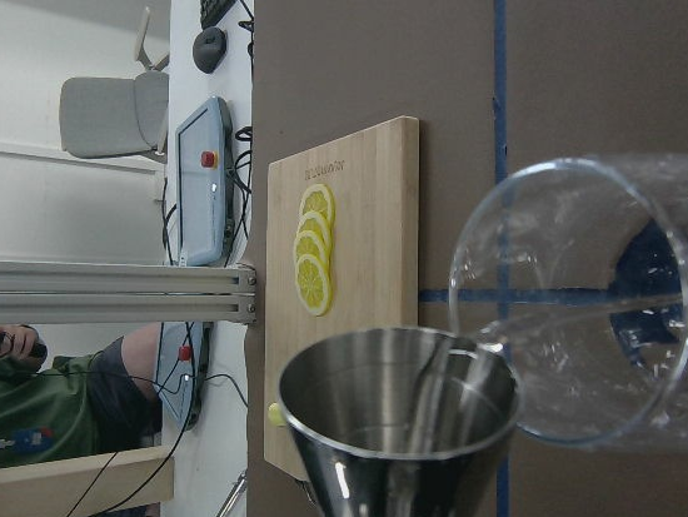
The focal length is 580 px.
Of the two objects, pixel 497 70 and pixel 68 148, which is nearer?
pixel 497 70

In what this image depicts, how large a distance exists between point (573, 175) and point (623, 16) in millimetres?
240

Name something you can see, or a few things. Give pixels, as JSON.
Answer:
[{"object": "wine", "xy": [571, 314]}]

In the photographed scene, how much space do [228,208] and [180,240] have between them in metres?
0.210

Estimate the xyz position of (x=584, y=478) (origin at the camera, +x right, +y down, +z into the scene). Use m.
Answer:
(0.139, 0.127, 0.334)

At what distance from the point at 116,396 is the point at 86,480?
12.46 inches

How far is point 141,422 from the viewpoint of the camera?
1.490 metres

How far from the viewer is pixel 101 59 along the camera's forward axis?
2.502 m

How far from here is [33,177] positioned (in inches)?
91.47

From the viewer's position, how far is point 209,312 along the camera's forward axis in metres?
0.663

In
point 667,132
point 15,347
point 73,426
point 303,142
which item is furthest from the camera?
point 73,426

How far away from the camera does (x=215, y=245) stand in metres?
1.015

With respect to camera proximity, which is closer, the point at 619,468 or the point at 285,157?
the point at 619,468

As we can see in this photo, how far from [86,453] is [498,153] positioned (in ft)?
4.699

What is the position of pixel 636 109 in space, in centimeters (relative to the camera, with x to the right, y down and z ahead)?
(15.9, -8.1, 31.6)

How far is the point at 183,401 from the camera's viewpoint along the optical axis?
113.8cm

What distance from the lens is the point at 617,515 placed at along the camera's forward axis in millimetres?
317

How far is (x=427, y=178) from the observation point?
0.457 m
